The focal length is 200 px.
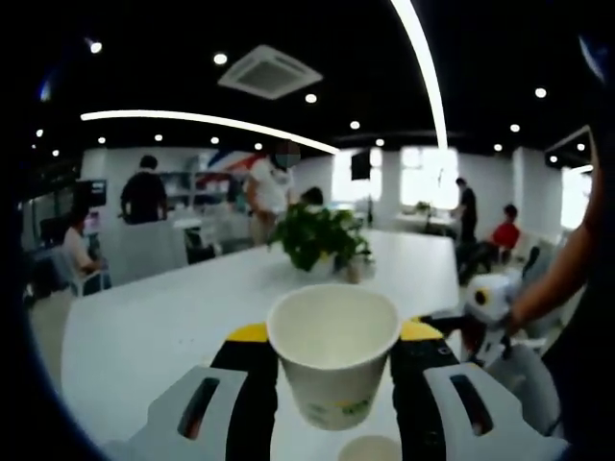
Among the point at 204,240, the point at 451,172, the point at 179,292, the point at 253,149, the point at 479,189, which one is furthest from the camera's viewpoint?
the point at 253,149

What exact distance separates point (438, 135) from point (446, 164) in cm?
100.6

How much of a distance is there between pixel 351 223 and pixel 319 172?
5.406 meters

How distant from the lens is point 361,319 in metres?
0.112

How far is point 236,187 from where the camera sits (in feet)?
14.853

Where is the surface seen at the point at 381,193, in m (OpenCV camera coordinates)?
(1.444, -1.155, 5.313)

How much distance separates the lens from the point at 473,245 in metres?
2.356

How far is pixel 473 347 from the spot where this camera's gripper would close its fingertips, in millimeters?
276

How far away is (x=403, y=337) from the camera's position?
8.0 cm

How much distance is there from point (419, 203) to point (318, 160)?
128.78 inches

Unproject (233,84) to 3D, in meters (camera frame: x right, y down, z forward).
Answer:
(-1.135, -1.815, 1.737)

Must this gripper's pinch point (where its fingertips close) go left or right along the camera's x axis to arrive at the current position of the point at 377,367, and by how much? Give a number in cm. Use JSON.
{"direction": "right", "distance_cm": 2.4}

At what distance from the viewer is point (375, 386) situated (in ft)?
0.282

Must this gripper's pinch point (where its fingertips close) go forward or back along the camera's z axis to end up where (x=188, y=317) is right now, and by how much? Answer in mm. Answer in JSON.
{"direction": "forward", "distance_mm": 363}

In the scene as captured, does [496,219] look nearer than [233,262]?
No

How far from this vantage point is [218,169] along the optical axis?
4654 mm

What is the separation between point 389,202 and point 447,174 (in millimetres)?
1733

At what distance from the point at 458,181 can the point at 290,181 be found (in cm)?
301.9

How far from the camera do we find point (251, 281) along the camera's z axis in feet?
2.601

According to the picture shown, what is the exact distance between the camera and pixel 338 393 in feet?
0.244

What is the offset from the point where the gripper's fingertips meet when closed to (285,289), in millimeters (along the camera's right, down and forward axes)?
(-156, 148, 616)

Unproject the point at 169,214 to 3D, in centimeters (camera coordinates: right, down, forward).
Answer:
(-360.4, -49.5, 360.8)

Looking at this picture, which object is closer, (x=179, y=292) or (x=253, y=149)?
(x=179, y=292)

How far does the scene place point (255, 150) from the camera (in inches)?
213.06

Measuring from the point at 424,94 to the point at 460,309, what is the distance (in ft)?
11.984

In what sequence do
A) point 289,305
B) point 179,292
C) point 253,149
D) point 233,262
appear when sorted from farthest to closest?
1. point 253,149
2. point 233,262
3. point 179,292
4. point 289,305

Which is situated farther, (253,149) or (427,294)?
(253,149)
